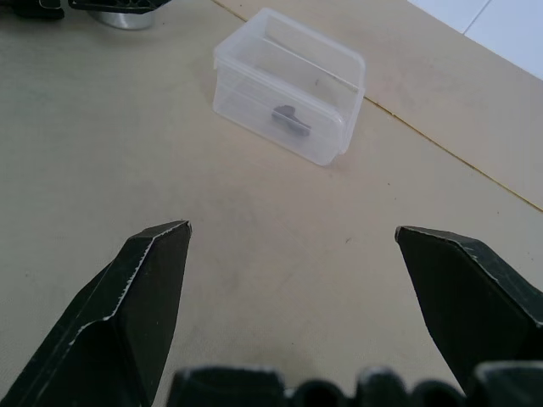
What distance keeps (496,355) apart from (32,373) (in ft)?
0.269

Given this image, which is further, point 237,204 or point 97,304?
point 237,204

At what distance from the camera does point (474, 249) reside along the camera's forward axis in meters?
0.071

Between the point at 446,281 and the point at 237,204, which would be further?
the point at 237,204

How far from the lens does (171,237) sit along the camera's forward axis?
8.3cm

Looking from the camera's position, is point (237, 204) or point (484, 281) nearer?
point (484, 281)

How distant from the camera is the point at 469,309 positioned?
6.9 cm

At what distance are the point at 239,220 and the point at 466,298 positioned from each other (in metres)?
0.136

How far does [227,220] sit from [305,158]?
3.49 inches

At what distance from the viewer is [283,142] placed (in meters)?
0.243

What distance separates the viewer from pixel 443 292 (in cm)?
7.8

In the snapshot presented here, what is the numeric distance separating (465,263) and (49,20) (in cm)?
28.4

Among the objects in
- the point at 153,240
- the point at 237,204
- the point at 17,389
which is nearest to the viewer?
the point at 17,389

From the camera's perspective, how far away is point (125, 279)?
6.3 centimetres

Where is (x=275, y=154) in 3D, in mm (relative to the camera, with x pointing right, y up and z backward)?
(5, 33, -242)

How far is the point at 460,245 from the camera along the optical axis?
7.3 cm

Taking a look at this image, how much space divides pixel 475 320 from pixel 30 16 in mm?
282

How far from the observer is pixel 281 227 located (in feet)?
0.655

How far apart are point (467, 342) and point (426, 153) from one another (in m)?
0.274

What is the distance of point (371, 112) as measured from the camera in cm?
32.3

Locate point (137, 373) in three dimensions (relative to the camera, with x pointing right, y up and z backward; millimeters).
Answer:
(-25, -33, -63)

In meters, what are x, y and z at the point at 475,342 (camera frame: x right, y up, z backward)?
(0.043, -0.029, -0.069)

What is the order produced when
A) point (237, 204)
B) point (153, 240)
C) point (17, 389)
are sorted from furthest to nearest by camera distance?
point (237, 204) → point (153, 240) → point (17, 389)
